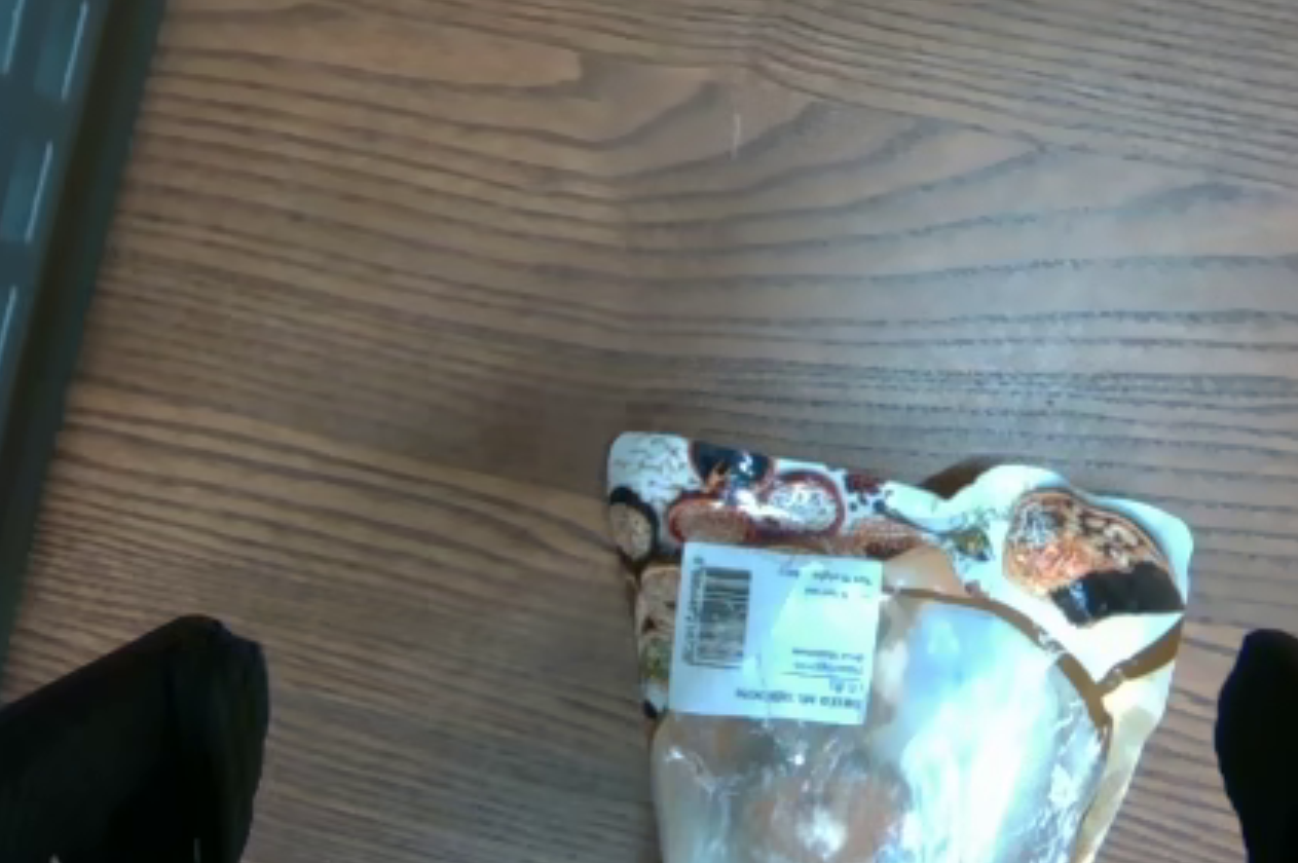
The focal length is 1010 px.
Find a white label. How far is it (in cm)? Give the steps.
Pixel: (775, 608)
Edge pixels: (675, 626), (875, 646)
Apparent size = √((875 − 675)² + (646 − 626)²) = 201 px
Physical size ≈ 4.9 cm
Distance = focal length × physical size / apparent size = 1010 × 4.9 / 201 = 24.6 cm
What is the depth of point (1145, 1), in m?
0.28
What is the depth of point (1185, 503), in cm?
27.2
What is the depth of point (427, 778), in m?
0.28
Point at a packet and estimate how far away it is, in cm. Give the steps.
Pixel: (904, 642)
Edge pixels: (639, 654), (1173, 654)
Apparent size = 1173 − 639 = 534 px
Physical size ≈ 13.1 cm
Distance = focal length × physical size / apparent size = 1010 × 13.1 / 534 = 24.8 cm
